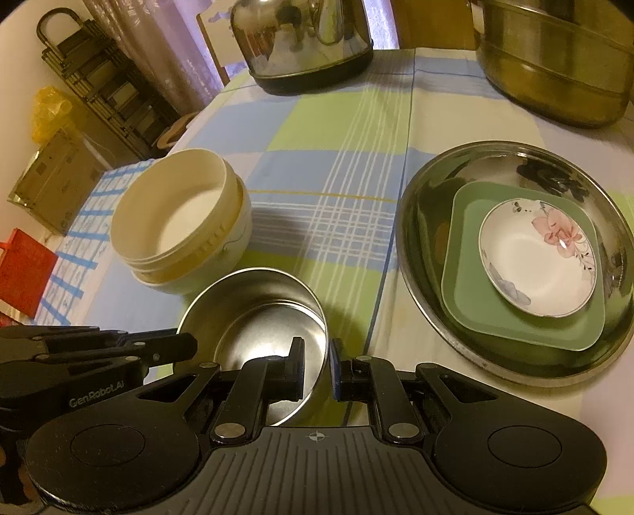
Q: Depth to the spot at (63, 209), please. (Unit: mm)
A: 1056 mm.
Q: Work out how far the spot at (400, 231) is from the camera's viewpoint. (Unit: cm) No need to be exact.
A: 20 cm.
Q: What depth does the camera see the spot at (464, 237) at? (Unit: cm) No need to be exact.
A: 21 cm.
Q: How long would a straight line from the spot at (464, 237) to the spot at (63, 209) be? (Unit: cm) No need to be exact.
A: 163 cm.
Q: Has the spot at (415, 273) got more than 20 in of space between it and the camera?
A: Nope.
